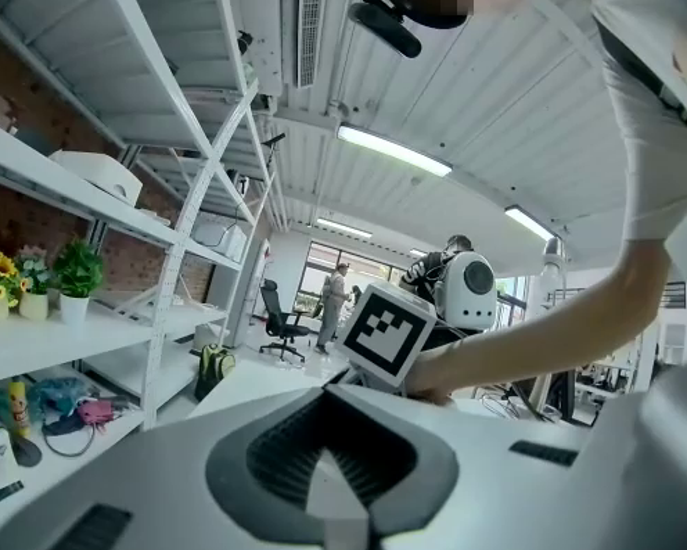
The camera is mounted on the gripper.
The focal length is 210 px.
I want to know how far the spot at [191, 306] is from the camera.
49.3in
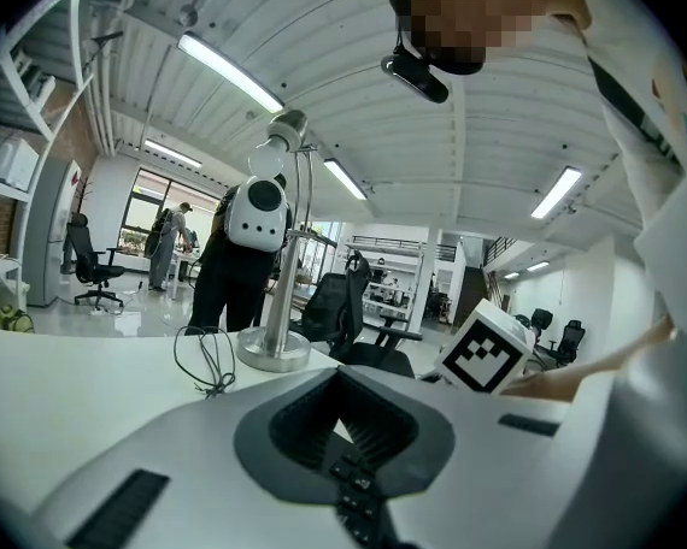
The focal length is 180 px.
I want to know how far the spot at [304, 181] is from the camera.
147.7in
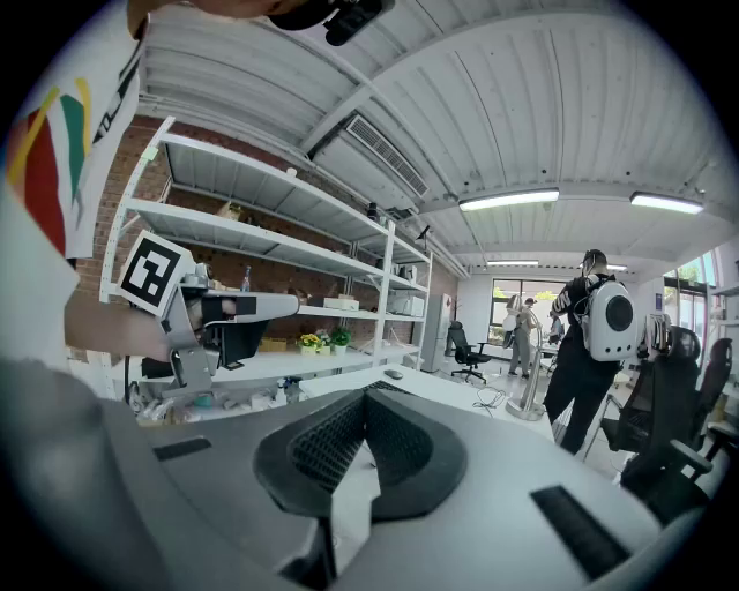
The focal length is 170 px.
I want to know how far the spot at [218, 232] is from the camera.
34.8in
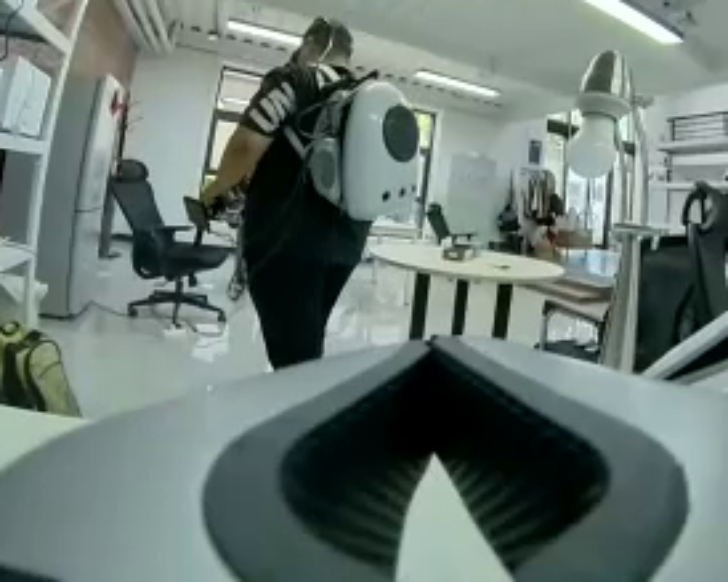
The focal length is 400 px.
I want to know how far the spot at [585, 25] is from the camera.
109.5in
